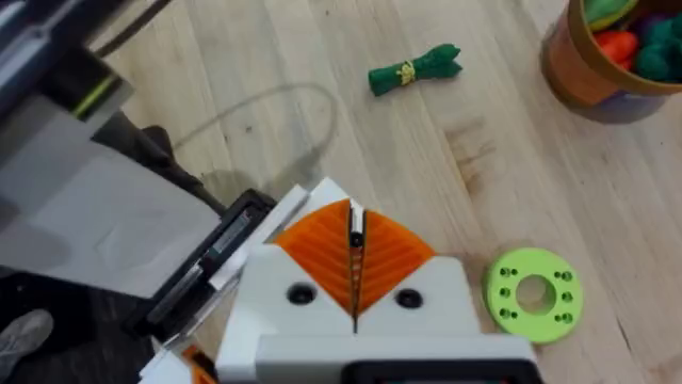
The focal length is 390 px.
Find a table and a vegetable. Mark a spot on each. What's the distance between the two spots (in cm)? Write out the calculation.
Table: pixel (533, 192), depth: about 40.6 cm
Vegetable: pixel (416, 68), depth: about 41.2 cm
Difference across the image: about 17.8 cm
Depth difference = 41.2 - 40.6 = 0.6 cm
Distance = sqrt(difference across the image^2 + depth difference^2) = sqrt(17.8^2 + 0.6^2) = 17.8 cm
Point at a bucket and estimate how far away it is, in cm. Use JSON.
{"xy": [581, 59], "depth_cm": 34.8}
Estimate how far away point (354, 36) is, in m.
0.443
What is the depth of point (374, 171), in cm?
41.7
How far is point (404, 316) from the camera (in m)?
0.119
